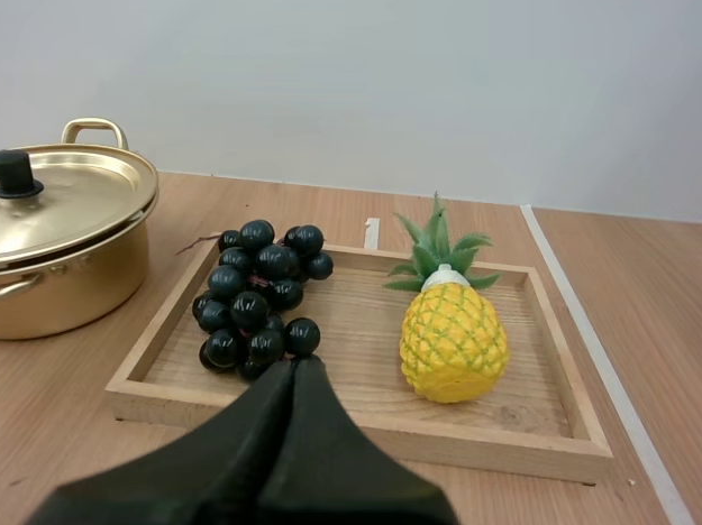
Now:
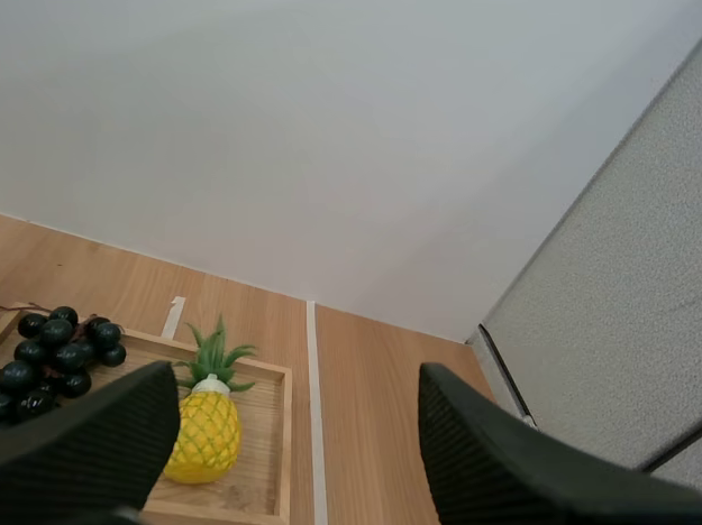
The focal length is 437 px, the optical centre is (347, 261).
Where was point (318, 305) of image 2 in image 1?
[536, 208]
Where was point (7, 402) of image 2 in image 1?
[221, 309]
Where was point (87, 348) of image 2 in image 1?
[290, 255]
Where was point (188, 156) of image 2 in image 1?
[351, 48]
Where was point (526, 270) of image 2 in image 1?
out of view
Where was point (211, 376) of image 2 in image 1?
[443, 266]
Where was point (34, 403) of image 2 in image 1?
[247, 305]
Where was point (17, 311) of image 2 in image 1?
[215, 239]
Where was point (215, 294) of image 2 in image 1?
[410, 211]
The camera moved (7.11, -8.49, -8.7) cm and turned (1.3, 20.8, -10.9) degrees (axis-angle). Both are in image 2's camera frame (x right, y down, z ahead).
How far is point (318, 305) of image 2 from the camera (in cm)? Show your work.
Same point in image 1: (536, 208)
Lens distortion: small
Without the rotation = (536, 208) rotated by (-1.3, -20.8, 10.9) degrees = (372, 241)
Parallax in y = 241 − 305 = -64 px
Pixels from centre = 241 − 261 = -20 px
Depth = (focal length × move down − pixels from centre × move ahead) / parallax = (437 × (-8.49) − (-20) × (-8.7)) / (-64) = (-3710.13 − 174) / (-64) = -3884.13 / (-64) = 60.7 cm
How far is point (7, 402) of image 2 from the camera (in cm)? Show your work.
Same point in image 1: (221, 309)
Lens distortion: small
Without the rotation = (221, 309) rotated by (-1.3, -20.8, 10.9) degrees = (9, 283)
Parallax in y = 283 − 402 = -119 px
Pixels from centre = 283 − 261 = 22 px
Depth = (focal length × move down − pixels from centre × move ahead) / parallax = (437 × (-8.49) − 22 × (-8.7)) / (-119) = (-3710.13 − (-191.4)) / (-119) = -3518.73 / (-119) = 29.6 cm
